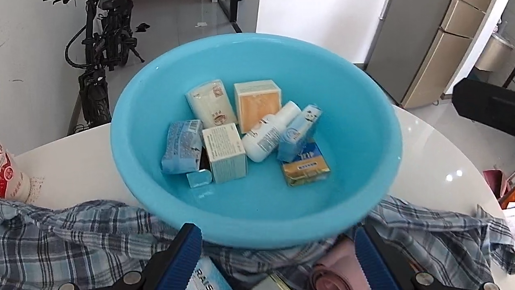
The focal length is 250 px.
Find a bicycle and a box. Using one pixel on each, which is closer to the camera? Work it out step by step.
Bicycle: pixel (106, 49), depth ≈ 115.7 cm
Box: pixel (222, 143), depth ≈ 28.7 cm
Compare the depths: 28.7 < 115.7
Closer: box
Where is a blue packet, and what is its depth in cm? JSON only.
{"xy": [181, 156], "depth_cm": 26.6}
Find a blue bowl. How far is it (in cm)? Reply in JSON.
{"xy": [257, 210], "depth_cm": 29.6}
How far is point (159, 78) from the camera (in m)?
0.27
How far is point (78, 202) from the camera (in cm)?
26.3
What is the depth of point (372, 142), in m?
0.26
